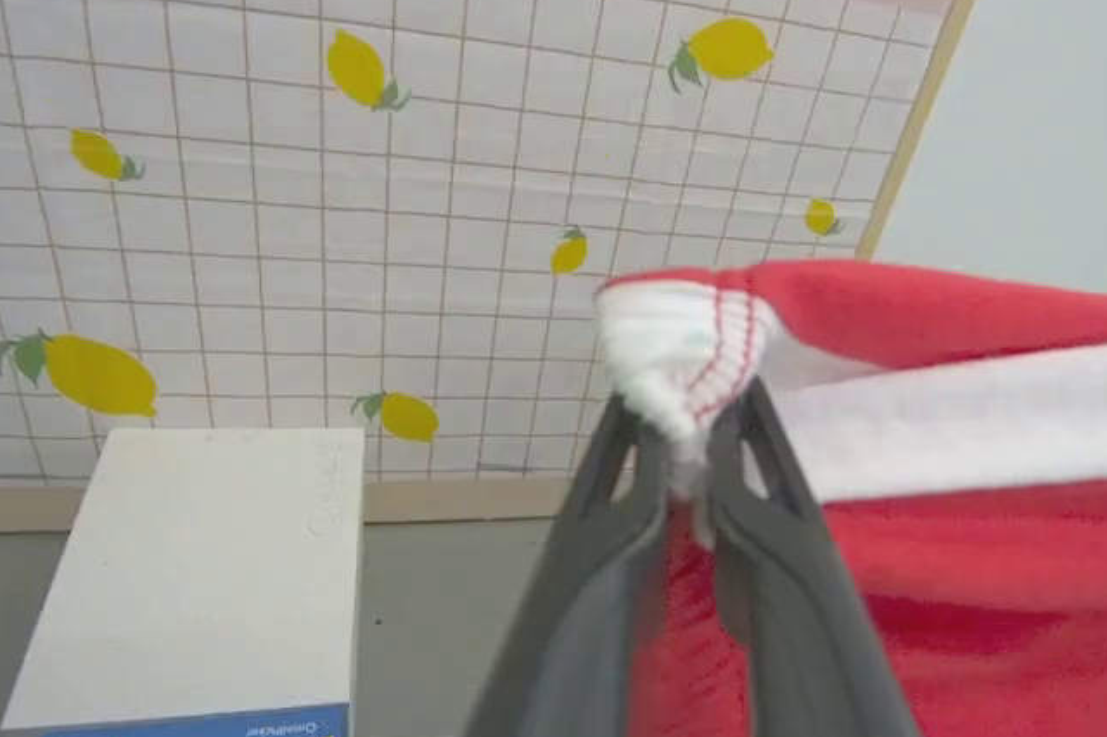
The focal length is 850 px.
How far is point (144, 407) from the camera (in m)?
0.736
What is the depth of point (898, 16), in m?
0.694
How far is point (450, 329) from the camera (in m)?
0.766
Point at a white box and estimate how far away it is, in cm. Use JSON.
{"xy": [203, 571], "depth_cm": 65.3}
